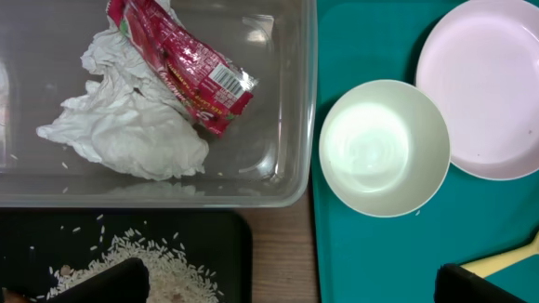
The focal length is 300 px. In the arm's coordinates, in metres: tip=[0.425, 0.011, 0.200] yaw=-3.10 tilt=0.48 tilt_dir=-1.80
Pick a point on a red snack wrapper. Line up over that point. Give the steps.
Red snack wrapper: at (210, 84)
Where the gripper would land: (263, 204)
Gap right in the picture ≈ -0.048 m
Gap up in the picture ≈ 0.108 m
Picture right, in the arm's axes = (cos(yaw), sin(yaw)) = (cos(-3.10), sin(-3.10)) = (-0.999, -0.042)
Picture up, in the arm's axes = (-sin(yaw), cos(yaw)) = (0.042, -0.999)
Move = gap right × picture right + gap up × picture up = -0.048 × (-0.999, -0.042) + 0.108 × (0.042, -0.999) = (0.052, -0.106) m
New position = tip + move = (0.425, 0.011) + (0.052, -0.106) = (0.477, -0.095) m
Length of the move = √(0.052² + (-0.106)²) = 0.118 m
Lined up before the move (within 0.02 m)? 0.118 ≥ 0.02, so no
